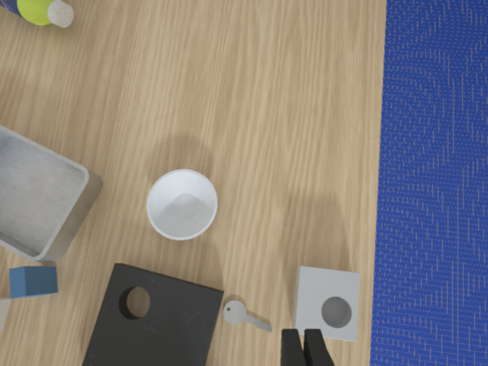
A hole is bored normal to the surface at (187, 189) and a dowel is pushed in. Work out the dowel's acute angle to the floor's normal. ~39°
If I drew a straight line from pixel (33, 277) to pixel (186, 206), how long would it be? ~175 millimeters
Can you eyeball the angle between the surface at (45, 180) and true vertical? ~90°
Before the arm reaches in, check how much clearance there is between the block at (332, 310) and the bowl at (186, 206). ~105 millimeters
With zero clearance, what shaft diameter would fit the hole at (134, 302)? ~35 millimeters
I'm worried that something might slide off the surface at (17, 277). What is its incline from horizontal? ~0°
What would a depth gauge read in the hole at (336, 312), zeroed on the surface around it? ~21 millimeters
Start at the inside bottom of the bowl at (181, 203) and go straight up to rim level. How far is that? ~19 millimeters
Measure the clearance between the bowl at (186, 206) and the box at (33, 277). ~125 millimeters
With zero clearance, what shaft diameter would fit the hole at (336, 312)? ~30 millimeters
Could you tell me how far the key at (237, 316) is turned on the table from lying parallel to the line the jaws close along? ~16°
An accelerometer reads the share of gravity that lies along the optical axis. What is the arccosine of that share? ~14°
